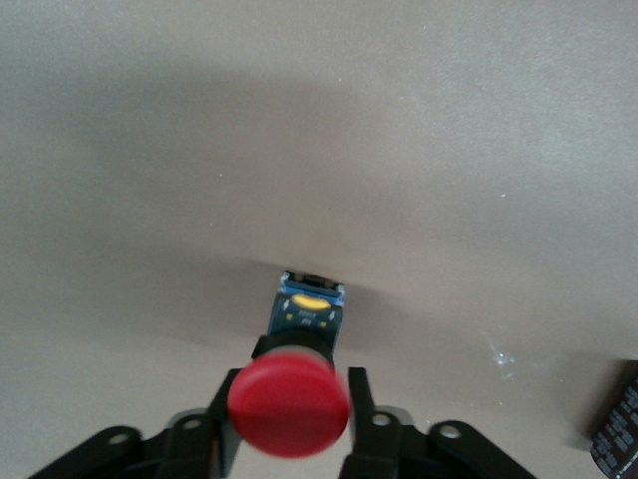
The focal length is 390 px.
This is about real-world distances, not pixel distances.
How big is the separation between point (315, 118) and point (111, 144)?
0.09m

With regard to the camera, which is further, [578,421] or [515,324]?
[578,421]

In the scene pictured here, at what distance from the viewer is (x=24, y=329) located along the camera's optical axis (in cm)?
20.2

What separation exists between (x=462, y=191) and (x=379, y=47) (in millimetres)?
69

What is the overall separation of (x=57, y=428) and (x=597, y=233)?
309 millimetres

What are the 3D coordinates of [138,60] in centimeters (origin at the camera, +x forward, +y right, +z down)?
(15.5, -7.5, -7.4)

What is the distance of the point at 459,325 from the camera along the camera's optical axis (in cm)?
19.4

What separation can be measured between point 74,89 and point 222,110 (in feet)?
0.20

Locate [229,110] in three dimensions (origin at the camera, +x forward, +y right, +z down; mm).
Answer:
(161, -39, -56)

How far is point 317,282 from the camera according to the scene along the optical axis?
18.6cm

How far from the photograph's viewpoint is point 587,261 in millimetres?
180

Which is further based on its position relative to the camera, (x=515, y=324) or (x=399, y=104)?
(x=515, y=324)

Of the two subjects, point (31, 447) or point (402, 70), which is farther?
point (31, 447)

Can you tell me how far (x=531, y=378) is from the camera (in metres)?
0.20

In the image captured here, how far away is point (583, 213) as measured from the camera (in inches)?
6.78

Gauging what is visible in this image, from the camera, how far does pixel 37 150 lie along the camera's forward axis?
0.555 ft

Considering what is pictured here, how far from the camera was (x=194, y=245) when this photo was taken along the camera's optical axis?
183mm
